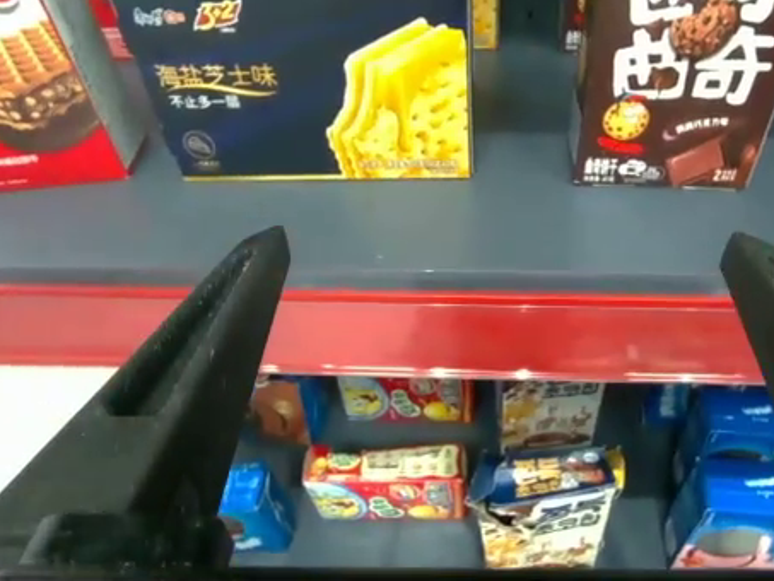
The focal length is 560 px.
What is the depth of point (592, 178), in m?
0.29
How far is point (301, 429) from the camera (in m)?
0.60
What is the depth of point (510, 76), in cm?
38.9
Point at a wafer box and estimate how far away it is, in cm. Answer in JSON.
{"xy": [26, 120], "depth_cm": 28.2}
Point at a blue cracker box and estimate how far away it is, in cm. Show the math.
Pixel: (303, 58)
Edge pixels: (142, 72), (469, 72)
Span in the image = 469 − 142 = 327 px
Physical span ≈ 15.8 cm
Distance = focal length × physical span ÷ span in the image = 560 × 15.8 ÷ 327 = 27.1 cm
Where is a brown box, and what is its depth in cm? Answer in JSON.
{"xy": [694, 31], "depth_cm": 24.1}
